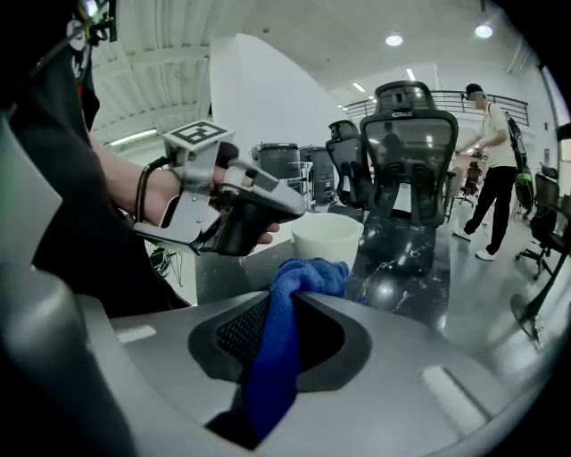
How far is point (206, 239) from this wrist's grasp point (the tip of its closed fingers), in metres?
0.086

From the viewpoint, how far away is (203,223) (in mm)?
111

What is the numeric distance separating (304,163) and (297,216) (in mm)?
427

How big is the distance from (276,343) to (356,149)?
51.09 inches

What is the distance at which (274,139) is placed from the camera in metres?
1.627

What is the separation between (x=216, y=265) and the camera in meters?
0.233

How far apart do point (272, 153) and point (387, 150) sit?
117.5 centimetres

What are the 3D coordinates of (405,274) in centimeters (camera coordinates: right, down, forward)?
(18.0, 7.2, 15.4)

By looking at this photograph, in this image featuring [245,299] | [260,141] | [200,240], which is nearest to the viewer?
[245,299]

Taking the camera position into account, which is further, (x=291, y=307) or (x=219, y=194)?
(x=219, y=194)

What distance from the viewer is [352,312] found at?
0.221ft

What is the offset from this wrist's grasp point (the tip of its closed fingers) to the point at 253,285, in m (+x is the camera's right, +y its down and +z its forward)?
(-0.038, 0.032, 0.078)

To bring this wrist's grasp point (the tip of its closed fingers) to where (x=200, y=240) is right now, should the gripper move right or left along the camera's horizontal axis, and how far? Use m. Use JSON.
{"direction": "left", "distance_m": 0.071}

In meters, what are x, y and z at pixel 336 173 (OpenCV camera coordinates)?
(0.894, -0.904, 2.136)

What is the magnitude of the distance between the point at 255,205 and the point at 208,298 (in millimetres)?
148

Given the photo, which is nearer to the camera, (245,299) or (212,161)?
(245,299)

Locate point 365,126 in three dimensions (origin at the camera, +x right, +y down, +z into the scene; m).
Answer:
(0.445, -0.553, 0.576)

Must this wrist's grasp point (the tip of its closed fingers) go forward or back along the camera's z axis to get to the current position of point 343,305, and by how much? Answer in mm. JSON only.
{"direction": "back", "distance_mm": 29}

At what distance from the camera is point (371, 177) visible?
1.038 metres

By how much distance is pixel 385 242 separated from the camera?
23.8cm

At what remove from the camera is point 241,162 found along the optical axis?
5.39 inches

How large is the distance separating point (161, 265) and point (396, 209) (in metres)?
2.651

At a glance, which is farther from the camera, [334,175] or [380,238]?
[334,175]

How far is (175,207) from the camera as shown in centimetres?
10.7

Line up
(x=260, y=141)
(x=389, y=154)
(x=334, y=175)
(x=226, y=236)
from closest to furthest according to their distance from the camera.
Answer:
1. (x=226, y=236)
2. (x=389, y=154)
3. (x=260, y=141)
4. (x=334, y=175)

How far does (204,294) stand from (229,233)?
0.112m

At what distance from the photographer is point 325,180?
206.7 cm
